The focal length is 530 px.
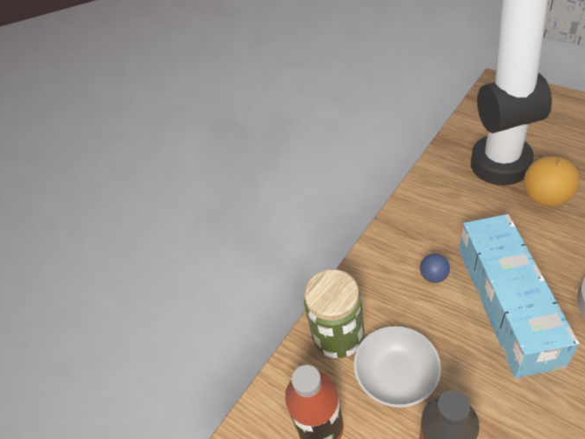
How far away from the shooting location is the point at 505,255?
2.300ft

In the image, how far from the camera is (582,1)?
2385 millimetres

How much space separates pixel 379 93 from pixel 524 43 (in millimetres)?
1843

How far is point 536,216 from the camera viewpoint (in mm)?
818

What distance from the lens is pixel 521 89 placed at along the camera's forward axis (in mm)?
751

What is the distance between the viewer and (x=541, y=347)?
2.008 ft

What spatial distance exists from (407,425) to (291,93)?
2159mm

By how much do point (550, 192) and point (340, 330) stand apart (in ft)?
1.297

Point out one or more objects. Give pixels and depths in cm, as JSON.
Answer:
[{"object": "box", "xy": [516, 298], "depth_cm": 65.8}, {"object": "ball", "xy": [434, 267], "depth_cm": 73.9}, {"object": "jar", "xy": [334, 313], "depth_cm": 62.9}, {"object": "bottle", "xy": [449, 418], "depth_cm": 49.6}]

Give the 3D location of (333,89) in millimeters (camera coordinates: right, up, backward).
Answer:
(204, 640, -2584)

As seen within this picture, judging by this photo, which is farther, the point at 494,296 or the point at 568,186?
the point at 568,186

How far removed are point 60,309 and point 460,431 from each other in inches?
69.80

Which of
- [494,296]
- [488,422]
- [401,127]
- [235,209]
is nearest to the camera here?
[488,422]

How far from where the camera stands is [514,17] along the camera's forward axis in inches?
27.15

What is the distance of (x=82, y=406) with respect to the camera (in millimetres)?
1694

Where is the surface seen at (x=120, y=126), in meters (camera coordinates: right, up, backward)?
(-0.855, 0.462, -2.636)

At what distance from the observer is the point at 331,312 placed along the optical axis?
63.0 cm
